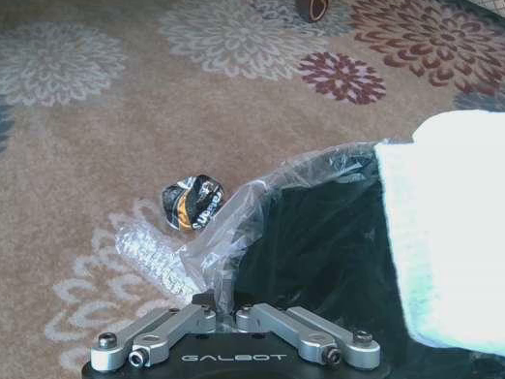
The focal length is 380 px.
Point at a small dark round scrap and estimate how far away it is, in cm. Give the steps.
Position in the image: (193, 201)
Opposite edges: (162, 209), (222, 198)
Apparent size = sqrt((222 - 162)**2 + (209 - 198)**2) = 61 px
True size ~ 9.4 cm
Depth = focal length * true size / apparent size = 380 * 9.4 / 61 = 58.6 cm
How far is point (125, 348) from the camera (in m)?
0.136
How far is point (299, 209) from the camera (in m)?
0.214
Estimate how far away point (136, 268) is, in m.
0.553
